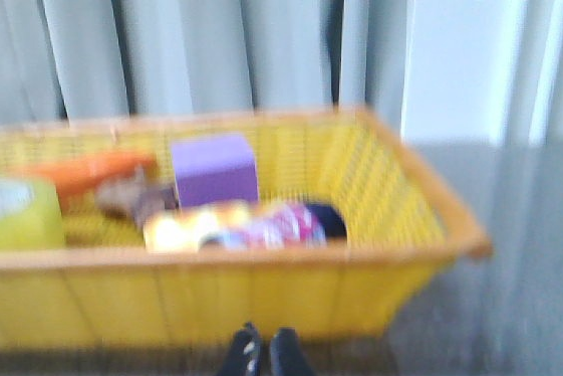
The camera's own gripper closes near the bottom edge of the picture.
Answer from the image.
If we only count the gripper's forward direction, how far is the tape at (6, 221) from the fingertips?
Options: 132 mm | 191 mm | 63 mm | 91 mm
191 mm

tool tip to the yellow basket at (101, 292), distance please
Options: 15 mm | 63 mm | 131 mm | 31 mm
131 mm

does the gripper need to shift right to line up with the tape at (6, 221)
Options: Yes | No
No

